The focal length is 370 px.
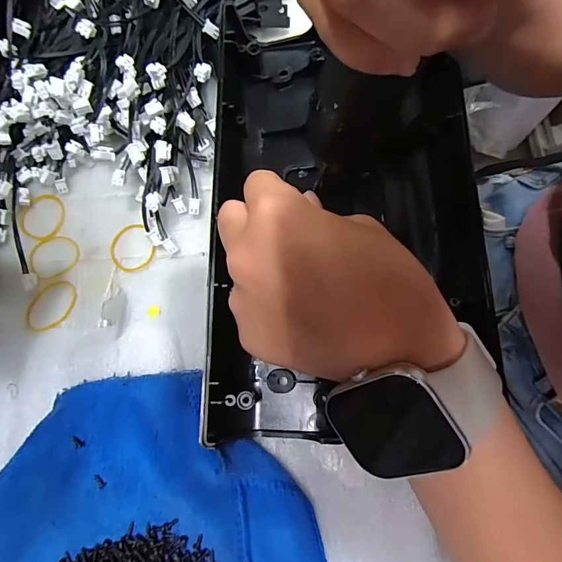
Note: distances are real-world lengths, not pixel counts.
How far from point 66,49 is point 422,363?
0.881 ft

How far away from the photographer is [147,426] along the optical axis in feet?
0.651

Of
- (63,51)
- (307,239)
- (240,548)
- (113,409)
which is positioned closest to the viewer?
(307,239)

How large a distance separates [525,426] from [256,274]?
13.50 inches

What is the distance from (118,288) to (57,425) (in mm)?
79

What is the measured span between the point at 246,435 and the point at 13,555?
0.409 feet

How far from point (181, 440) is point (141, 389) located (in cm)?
3.5

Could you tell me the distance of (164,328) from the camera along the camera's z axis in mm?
219

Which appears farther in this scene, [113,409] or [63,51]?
[63,51]

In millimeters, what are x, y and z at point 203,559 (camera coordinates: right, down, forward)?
(-37, 135, 182)

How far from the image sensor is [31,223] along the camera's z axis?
0.782 feet

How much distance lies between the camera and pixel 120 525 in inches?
7.44

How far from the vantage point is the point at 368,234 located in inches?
6.02

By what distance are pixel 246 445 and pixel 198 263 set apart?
10.8 centimetres

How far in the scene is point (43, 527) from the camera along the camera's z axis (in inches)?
7.32

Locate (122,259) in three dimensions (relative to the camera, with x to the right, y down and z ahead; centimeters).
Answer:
(-9.9, -1.3, 23.3)

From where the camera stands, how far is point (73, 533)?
0.188 meters

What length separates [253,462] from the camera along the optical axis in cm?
18.6

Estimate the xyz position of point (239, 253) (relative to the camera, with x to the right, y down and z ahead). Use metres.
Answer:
(-0.017, -0.011, 0.150)

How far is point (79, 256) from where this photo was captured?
0.763ft

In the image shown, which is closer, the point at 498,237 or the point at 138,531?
the point at 138,531

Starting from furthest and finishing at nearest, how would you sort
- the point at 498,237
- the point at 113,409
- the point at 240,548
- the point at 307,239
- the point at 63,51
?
the point at 498,237
the point at 63,51
the point at 113,409
the point at 240,548
the point at 307,239

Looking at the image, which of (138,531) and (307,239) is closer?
(307,239)
